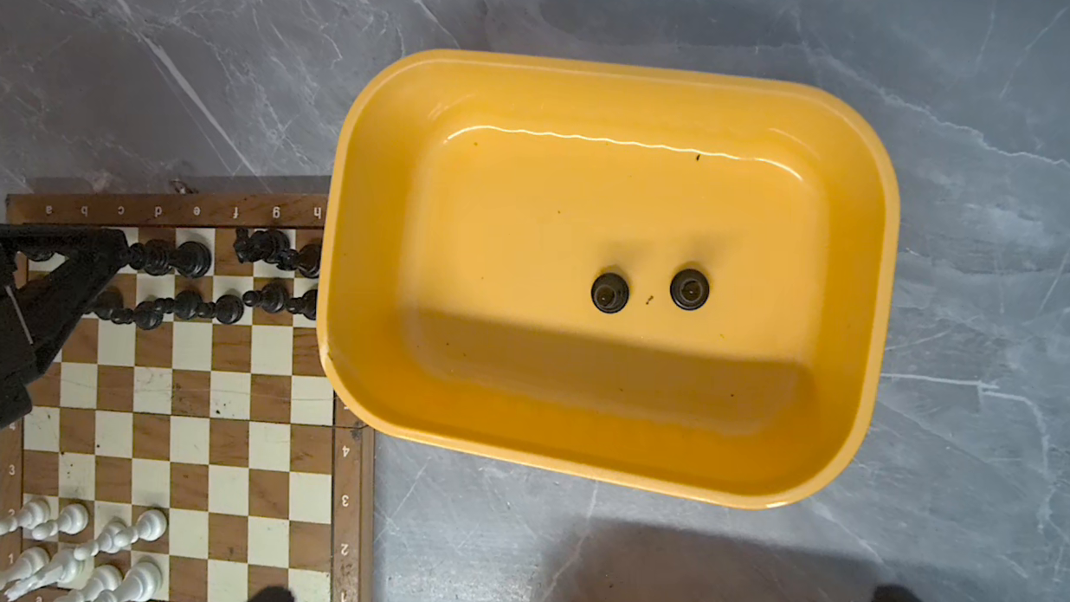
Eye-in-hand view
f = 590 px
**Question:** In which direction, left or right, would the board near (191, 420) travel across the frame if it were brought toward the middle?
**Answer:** Right

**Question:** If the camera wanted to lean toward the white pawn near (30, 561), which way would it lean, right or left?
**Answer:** Left

